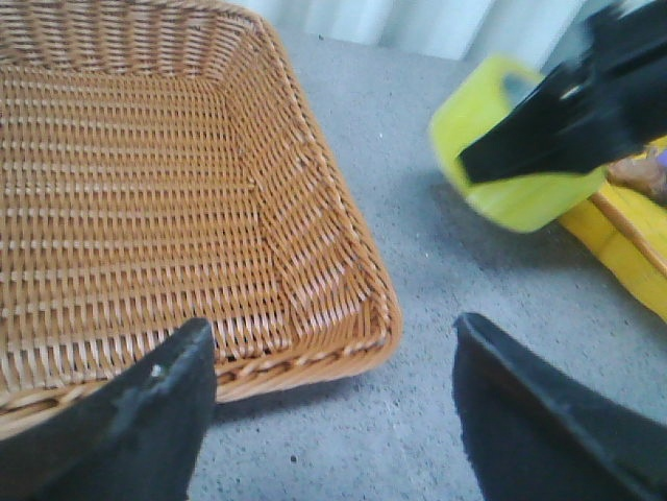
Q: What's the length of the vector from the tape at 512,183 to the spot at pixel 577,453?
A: 26.0 cm
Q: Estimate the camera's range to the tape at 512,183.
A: 30.8 cm
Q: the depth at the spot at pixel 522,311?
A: 38.9 cm
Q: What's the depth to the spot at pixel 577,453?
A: 6.5 cm
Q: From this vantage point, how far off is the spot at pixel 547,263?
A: 43.7 cm
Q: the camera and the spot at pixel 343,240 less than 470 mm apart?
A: yes
